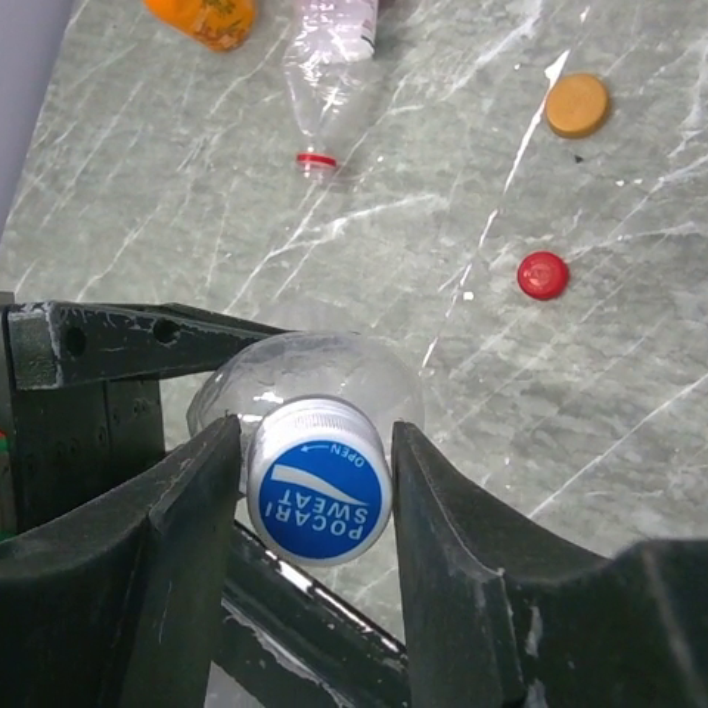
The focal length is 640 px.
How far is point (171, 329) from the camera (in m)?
0.19
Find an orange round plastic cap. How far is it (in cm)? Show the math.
Position in the image: (575, 109)
Edge pixels: (546, 106), (609, 106)
Span in the image = 609 - 546 = 63 px
Physical span: about 3.9 cm
Distance from the camera = focal length * physical span / span in the image = 640 * 3.9 / 63 = 39.6 cm
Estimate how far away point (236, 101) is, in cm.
55.4
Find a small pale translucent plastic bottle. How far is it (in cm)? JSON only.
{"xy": [272, 387], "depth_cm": 17.2}
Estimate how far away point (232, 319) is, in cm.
22.5
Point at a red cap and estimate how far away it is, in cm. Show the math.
Position in the image: (540, 272)
Edge pixels: (520, 264), (565, 287)
Span in the image = sqrt((565 - 520)^2 + (287 - 264)^2) = 51 px
Physical span: about 3.3 cm
Distance from the camera = focal length * physical span / span in the image = 640 * 3.3 / 51 = 41.4 cm
